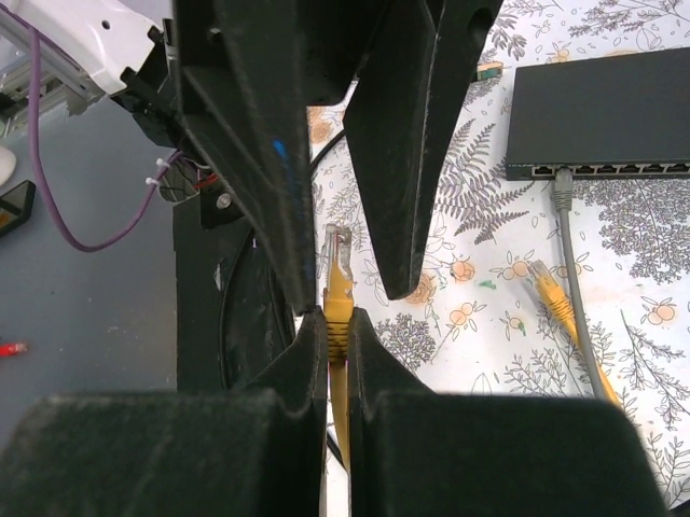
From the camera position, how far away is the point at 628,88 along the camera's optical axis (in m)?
0.32

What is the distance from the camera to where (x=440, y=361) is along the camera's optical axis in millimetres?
322

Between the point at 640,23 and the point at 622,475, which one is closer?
the point at 622,475

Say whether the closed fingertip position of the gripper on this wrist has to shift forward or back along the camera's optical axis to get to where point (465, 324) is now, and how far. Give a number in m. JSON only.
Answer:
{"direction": "forward", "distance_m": 0.176}

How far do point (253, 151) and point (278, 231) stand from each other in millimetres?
24

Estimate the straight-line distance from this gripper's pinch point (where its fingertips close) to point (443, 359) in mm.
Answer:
196

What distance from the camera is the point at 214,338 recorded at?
16.24 inches

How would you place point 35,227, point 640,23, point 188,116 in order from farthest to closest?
1. point 35,227
2. point 640,23
3. point 188,116

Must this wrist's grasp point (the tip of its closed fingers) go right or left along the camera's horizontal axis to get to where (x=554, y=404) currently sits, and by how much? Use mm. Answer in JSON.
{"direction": "right", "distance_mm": 18}

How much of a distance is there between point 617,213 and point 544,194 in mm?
53

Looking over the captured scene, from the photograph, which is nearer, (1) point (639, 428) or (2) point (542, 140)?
(1) point (639, 428)

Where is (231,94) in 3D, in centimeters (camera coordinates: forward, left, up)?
(12.1, 3.3, 4.9)

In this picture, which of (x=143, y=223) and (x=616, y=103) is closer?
(x=616, y=103)

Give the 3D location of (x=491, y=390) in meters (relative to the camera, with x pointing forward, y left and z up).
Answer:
(0.301, -0.104, -0.091)

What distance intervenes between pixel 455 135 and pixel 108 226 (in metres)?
0.44

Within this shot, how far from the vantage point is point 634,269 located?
0.29m

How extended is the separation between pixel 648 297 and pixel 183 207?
46.3cm

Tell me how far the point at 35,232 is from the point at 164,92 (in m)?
0.38

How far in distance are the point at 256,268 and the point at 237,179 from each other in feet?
1.01

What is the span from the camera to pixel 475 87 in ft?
1.33

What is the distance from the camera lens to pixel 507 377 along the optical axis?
30.0 centimetres

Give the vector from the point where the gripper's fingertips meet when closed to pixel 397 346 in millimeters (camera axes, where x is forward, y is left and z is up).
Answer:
(190, -43, -47)

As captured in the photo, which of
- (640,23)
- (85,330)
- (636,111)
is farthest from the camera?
(85,330)

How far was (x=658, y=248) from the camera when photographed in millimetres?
294

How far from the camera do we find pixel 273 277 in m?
0.41

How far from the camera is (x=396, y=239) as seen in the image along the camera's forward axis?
0.13 m

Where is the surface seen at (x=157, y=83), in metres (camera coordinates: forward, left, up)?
(0.377, 0.168, 0.161)
